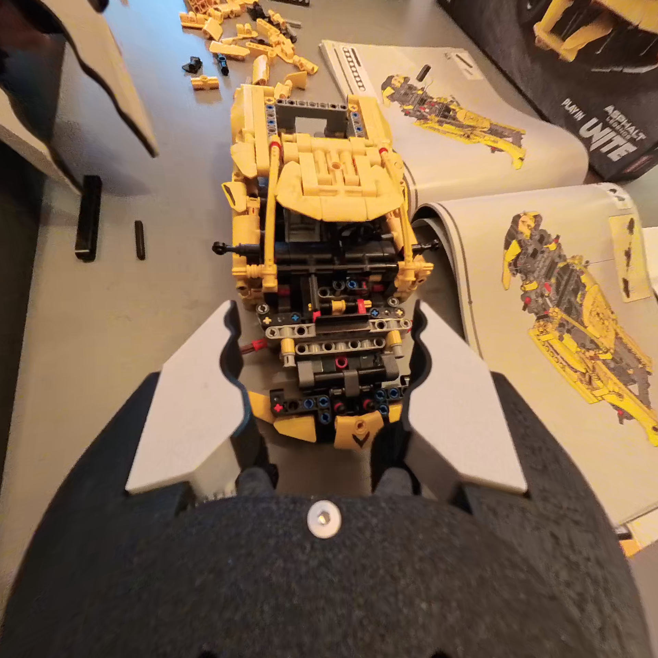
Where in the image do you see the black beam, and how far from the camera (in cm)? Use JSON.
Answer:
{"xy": [88, 217], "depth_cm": 18.7}

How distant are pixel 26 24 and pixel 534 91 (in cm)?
46.9

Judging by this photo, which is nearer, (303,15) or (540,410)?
(540,410)

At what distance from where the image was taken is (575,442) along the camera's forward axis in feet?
0.605

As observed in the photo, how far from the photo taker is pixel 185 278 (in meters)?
0.189

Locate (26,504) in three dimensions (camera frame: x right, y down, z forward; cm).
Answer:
(-14.5, 8.4, 13.2)

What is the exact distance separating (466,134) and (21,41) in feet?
1.103

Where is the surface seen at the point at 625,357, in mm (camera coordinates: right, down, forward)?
(231, 22, 215)

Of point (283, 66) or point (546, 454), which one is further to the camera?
point (283, 66)

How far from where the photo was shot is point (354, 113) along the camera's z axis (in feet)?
0.702

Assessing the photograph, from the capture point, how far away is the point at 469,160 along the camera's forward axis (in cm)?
23.9

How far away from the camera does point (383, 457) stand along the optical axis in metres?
0.159

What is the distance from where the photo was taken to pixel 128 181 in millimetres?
210

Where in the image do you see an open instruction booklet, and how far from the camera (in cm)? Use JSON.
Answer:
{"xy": [498, 249], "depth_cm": 19.8}

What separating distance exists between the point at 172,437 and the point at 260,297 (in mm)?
117

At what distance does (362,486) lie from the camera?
157 millimetres

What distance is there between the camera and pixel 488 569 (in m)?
0.044

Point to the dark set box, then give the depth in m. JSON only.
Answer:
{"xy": [569, 71], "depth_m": 0.298}

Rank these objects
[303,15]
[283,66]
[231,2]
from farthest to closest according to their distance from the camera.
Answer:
[303,15], [231,2], [283,66]

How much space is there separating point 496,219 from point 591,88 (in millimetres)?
242
